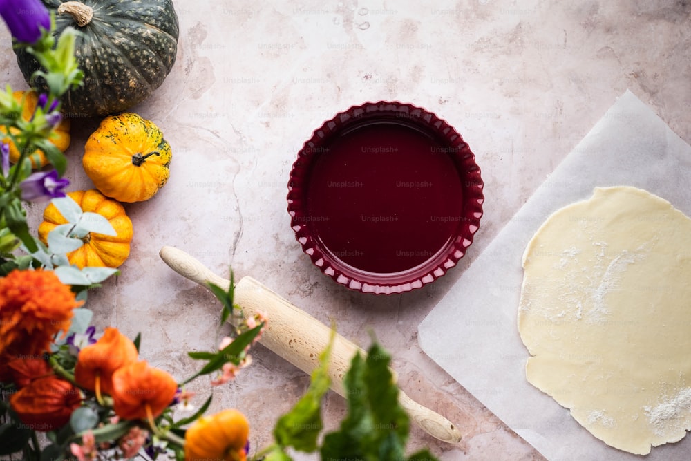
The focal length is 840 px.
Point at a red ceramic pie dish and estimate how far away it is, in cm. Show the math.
Position in the image: (385, 198)
Opposite edges: (291, 218), (479, 175)
Span in the image = sqrt((479 - 291)^2 + (218 - 175)^2) = 193 px
Physical span: about 24.4 cm
Depth = focal length * physical span / span in the image = 840 * 24.4 / 193 = 106.2 cm
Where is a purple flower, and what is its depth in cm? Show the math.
Position in the image: (43, 186)
Opposite edges: (21, 190), (69, 182)
Span in the image = sqrt((69 - 21)^2 + (190 - 182)^2) = 49 px
Physical span: about 4.0 cm
Depth = focal length * physical span / span in the image = 840 * 4.0 / 49 = 68.6 cm
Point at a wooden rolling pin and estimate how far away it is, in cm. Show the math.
Position in the image: (300, 336)
Opposite edges: (163, 247), (459, 439)
Span in the image = sqrt((459 - 163)^2 + (439 - 247)^2) = 353 px
Physical span: about 42.3 cm
Depth = focal length * physical span / span in the image = 840 * 42.3 / 353 = 100.7 cm
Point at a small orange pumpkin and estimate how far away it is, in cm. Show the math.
Position in the image: (92, 240)
Opposite edges: (48, 206), (129, 249)
Span in the image = sqrt((129 - 48)^2 + (249 - 206)^2) = 92 px
Physical span: about 11.1 cm
Depth = focal length * physical span / span in the image = 840 * 11.1 / 92 = 101.3 cm
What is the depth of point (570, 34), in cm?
108.2
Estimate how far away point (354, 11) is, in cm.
107.3
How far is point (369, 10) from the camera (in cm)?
107.3
